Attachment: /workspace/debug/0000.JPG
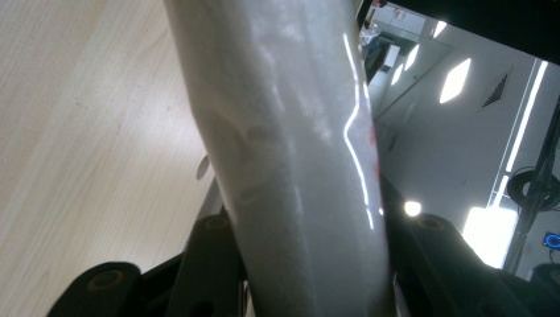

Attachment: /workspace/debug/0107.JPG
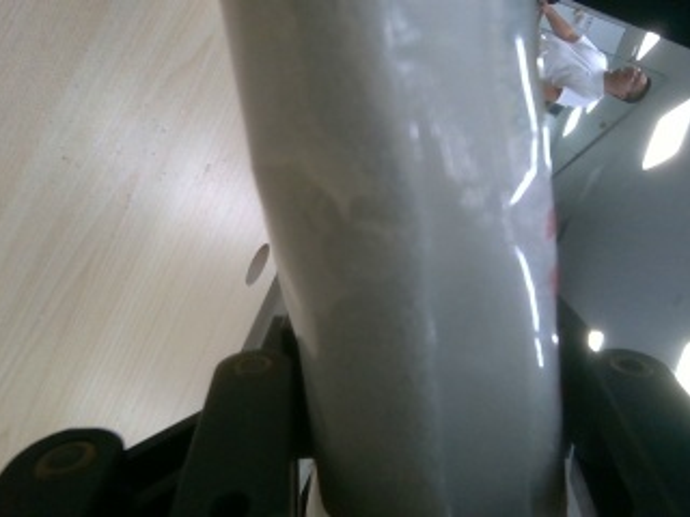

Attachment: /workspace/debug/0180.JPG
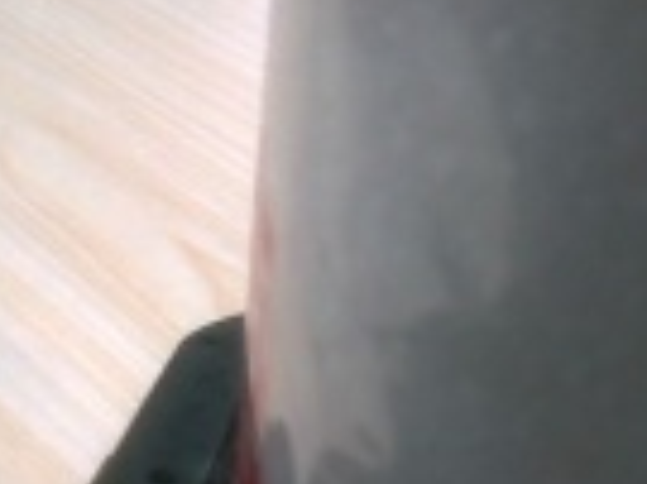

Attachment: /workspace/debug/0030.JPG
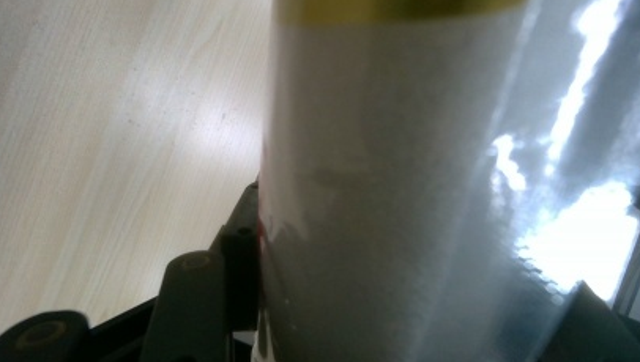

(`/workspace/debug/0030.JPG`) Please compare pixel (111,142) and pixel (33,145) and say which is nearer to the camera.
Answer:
Pixel (33,145).
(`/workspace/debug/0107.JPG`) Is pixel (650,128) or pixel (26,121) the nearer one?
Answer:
Pixel (26,121).
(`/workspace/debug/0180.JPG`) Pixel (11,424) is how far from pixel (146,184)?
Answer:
0.10 metres.
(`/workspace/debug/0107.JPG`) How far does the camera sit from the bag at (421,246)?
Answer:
0.06 metres.
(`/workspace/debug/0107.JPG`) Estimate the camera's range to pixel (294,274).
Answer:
0.07 metres.
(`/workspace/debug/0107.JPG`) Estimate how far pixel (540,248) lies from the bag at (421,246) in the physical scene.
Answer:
0.02 metres.
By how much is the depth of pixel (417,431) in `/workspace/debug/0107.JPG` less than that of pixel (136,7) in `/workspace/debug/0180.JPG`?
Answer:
0.33 metres.
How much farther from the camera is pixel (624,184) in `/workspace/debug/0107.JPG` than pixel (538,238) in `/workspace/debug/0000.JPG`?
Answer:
1.22 metres.
